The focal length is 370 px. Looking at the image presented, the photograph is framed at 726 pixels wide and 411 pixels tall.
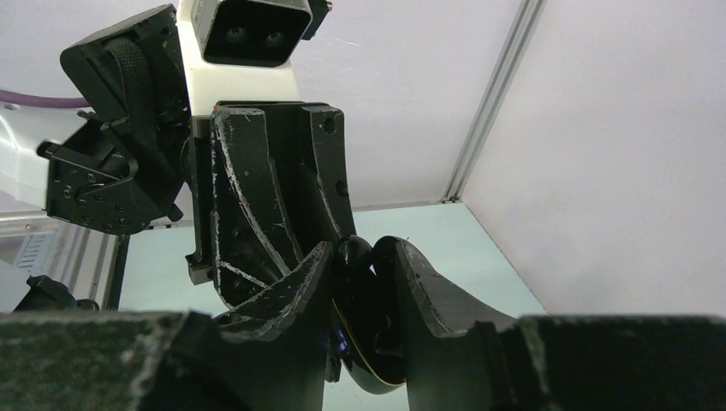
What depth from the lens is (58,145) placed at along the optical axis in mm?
235

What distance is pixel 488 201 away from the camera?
2.733 ft

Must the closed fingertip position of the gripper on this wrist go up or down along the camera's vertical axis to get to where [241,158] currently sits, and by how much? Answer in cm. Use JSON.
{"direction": "up", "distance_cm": 3.8}

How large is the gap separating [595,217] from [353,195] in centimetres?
48.6

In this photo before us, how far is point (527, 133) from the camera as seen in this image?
0.711 metres

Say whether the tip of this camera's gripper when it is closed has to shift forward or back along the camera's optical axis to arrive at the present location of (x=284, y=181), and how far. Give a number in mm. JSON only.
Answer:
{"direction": "forward", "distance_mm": 37}

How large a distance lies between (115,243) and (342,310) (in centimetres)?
63.9

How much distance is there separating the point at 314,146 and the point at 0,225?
2.356 ft

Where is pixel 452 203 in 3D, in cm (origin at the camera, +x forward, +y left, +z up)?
(89.5, -21.0, 0.9)

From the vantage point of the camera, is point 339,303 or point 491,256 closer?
point 339,303

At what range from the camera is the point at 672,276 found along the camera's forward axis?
1.631 ft

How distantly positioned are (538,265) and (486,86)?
379mm

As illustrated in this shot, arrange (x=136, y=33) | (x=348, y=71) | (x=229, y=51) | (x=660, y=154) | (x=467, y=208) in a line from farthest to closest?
1. (x=467, y=208)
2. (x=348, y=71)
3. (x=660, y=154)
4. (x=136, y=33)
5. (x=229, y=51)

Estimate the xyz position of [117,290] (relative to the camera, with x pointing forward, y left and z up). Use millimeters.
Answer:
(560, 381, -128)

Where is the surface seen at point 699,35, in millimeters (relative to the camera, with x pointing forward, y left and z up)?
(451, -411, 212)

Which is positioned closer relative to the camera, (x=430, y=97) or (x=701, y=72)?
(x=701, y=72)

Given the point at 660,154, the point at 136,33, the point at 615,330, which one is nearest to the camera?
the point at 615,330

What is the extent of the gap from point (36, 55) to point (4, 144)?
0.405m

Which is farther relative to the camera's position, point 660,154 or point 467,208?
point 467,208

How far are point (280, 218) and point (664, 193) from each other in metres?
0.558

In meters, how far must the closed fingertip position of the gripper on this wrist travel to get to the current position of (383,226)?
0.638

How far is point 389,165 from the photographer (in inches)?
32.82

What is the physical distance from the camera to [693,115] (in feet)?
1.520

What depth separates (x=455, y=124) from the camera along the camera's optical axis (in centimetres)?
81.3

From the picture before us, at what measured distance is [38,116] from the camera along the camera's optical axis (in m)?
0.240

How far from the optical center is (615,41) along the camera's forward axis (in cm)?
54.3

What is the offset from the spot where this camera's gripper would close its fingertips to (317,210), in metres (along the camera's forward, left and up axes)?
(0.029, 0.023, 0.016)
